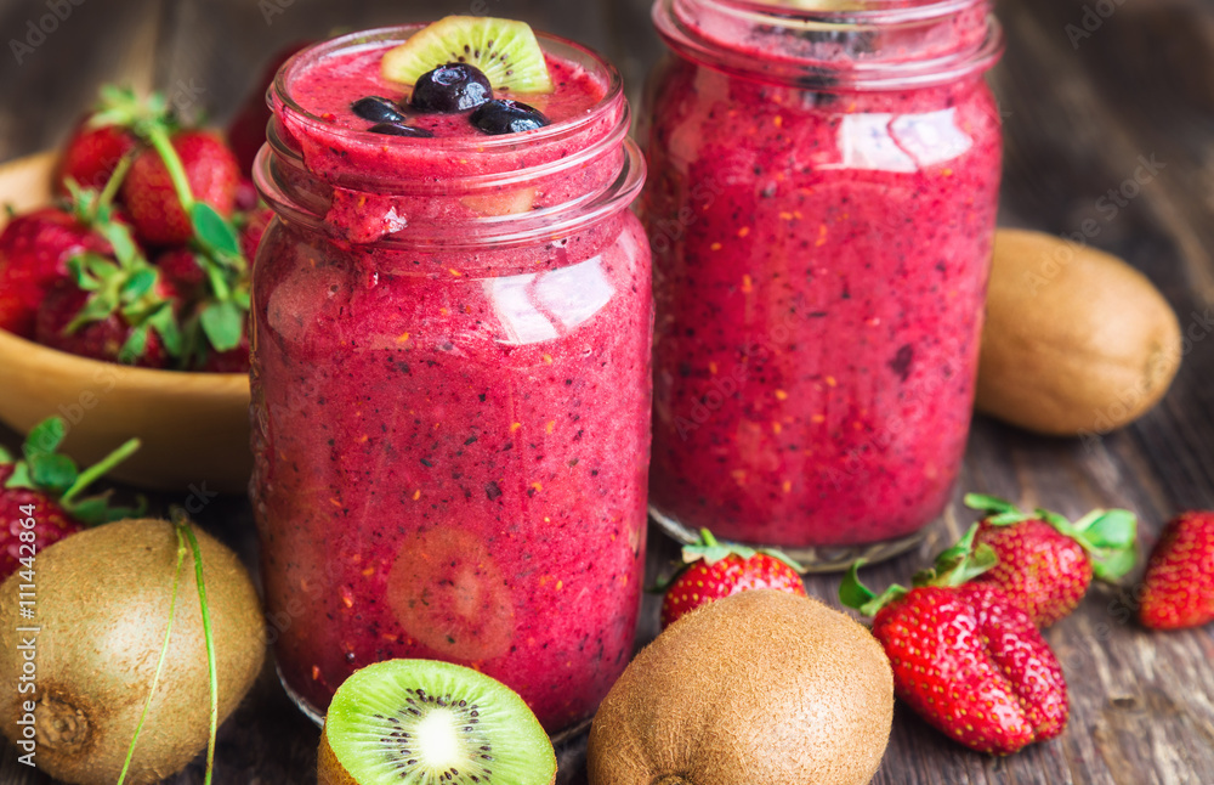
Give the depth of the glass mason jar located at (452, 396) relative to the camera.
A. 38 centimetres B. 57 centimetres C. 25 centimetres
A
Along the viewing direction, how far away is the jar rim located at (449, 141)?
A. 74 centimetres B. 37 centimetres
B
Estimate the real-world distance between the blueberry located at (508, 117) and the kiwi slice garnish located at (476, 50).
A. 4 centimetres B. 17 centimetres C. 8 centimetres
A
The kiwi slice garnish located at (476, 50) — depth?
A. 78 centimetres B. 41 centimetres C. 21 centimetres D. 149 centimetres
B
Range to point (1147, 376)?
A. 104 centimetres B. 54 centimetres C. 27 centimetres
B
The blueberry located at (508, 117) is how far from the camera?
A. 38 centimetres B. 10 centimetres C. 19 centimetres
A
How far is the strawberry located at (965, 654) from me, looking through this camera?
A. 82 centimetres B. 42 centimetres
B
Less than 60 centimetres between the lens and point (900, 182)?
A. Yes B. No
A
